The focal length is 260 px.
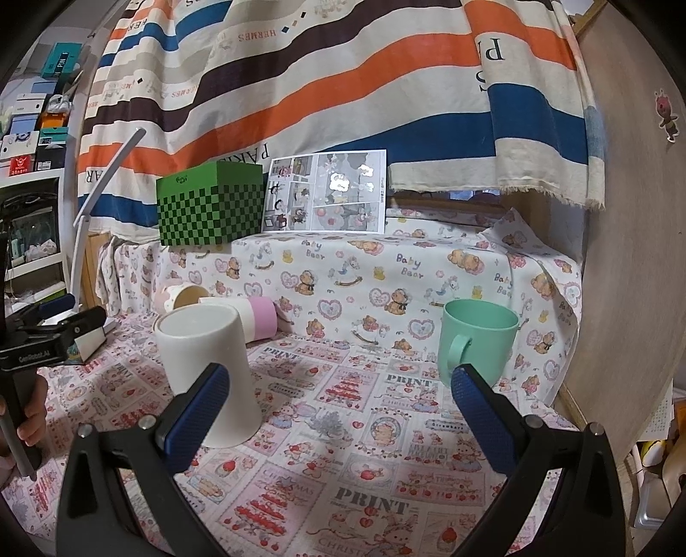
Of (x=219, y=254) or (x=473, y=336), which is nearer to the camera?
(x=473, y=336)

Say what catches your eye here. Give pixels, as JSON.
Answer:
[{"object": "wooden panel", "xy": [622, 257]}]

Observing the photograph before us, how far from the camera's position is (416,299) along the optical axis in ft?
1.102

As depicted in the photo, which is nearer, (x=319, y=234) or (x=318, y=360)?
(x=318, y=360)

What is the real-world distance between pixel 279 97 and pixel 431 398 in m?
0.571

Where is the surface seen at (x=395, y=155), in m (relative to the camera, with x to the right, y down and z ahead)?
(0.091, -0.225, 0.398)

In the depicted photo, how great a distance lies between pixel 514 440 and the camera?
0.184ft

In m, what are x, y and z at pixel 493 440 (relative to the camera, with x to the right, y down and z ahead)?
(0.050, 0.050, 0.066)

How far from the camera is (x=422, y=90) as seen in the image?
0.912 feet

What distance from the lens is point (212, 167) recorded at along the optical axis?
0.336 m

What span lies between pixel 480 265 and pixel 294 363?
10.55 inches

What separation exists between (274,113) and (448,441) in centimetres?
59.6

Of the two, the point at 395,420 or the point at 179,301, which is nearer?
the point at 395,420

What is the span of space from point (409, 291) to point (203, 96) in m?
0.509

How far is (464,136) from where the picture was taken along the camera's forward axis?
28.2cm

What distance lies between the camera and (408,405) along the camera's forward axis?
250mm

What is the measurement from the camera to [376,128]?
15.74 inches

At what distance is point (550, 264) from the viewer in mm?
258
